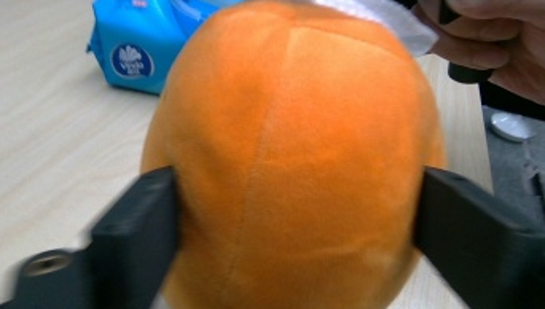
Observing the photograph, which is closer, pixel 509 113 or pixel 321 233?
pixel 321 233

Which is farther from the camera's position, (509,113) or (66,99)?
(509,113)

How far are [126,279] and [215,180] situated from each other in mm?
28

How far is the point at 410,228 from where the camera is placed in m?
0.091

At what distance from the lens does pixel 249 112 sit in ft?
0.269

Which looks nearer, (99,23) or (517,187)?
(99,23)

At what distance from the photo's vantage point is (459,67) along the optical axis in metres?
0.196

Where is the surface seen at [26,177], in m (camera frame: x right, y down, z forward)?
(-0.154, 0.014, 0.212)

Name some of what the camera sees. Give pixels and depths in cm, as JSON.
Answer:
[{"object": "orange plush ball", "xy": [289, 171], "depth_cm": 7.7}]

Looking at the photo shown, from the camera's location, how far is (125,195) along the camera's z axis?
7.4 cm

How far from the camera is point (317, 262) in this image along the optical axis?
3.13 inches

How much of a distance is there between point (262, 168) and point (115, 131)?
205mm

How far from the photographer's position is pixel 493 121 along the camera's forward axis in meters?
1.452

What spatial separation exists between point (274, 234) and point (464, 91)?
34.9cm

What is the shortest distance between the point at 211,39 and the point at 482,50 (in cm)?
15.2

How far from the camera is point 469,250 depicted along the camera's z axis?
7.6 centimetres

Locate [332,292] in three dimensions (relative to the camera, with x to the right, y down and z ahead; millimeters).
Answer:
(14, 33, 83)

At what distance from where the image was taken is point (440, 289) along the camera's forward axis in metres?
0.187
